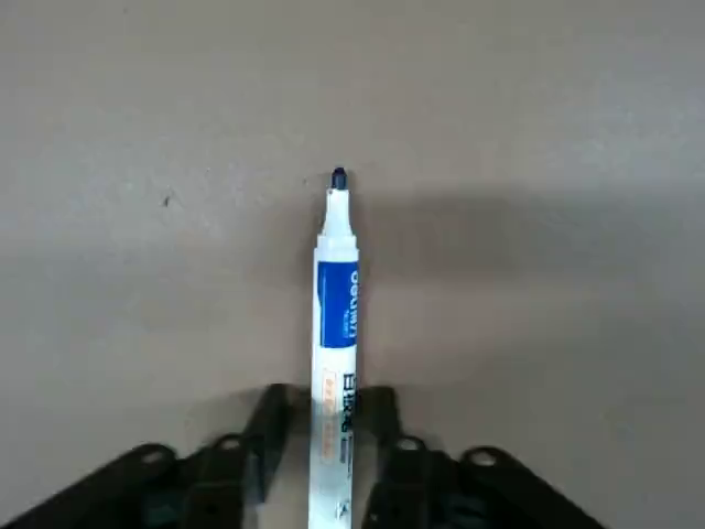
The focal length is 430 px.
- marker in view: 1
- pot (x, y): not in view
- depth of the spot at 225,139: 0.145 meters
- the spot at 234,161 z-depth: 0.146 meters
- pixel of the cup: not found
